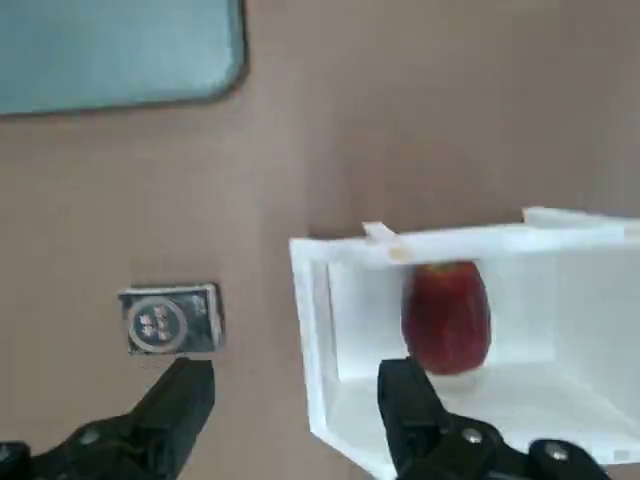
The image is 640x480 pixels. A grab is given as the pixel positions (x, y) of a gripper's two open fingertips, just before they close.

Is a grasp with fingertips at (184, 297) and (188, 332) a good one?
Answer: No

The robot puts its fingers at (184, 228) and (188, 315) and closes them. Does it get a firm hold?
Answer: No

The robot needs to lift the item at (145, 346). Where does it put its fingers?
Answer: [[170, 271], [179, 357]]

